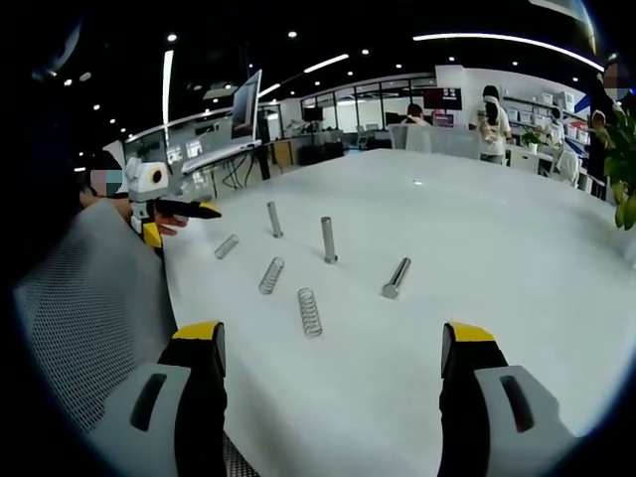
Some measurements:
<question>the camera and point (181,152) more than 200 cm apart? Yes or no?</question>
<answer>Yes.</answer>
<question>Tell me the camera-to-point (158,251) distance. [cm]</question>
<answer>~33.8 cm.</answer>
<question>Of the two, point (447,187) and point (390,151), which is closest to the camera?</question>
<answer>Point (447,187).</answer>
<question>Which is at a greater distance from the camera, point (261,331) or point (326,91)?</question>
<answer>Point (326,91).</answer>
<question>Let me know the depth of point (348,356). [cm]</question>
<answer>~14.8 cm.</answer>
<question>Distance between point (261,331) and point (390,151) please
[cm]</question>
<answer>~119.0 cm.</answer>
